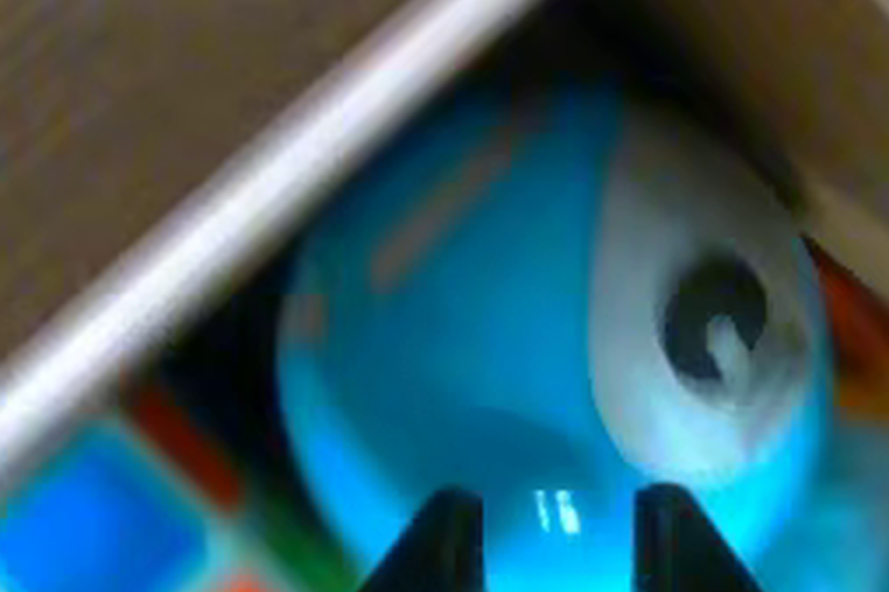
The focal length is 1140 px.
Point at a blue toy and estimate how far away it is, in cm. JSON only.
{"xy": [554, 348], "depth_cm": 9.4}
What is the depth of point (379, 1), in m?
0.17
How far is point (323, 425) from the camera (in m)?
0.10
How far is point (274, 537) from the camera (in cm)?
10.9
